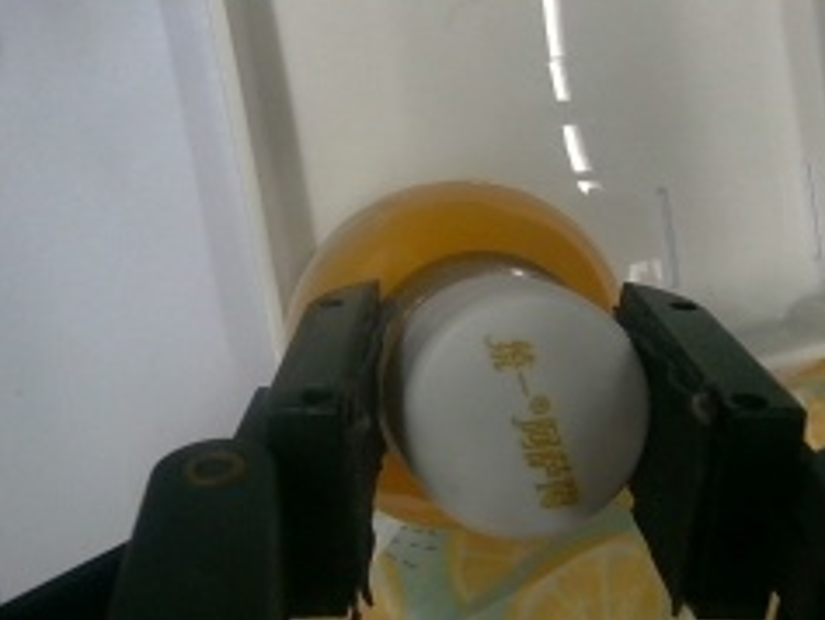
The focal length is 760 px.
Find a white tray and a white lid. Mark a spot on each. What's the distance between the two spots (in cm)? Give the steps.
White tray: pixel (739, 182), depth ~ 26.1 cm
White lid: pixel (523, 405), depth ~ 8.9 cm
Difference in the image plane ~ 11.3 cm
Depth difference = 26.1 - 8.9 = 17.2 cm
Straight-line distance = sqrt(difference in the image plane**2 + depth difference**2) = sqrt(11.3**2 + 17.2**2) = 20.6 cm
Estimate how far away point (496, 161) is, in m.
0.250
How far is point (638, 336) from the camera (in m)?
0.099
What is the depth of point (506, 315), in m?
0.088
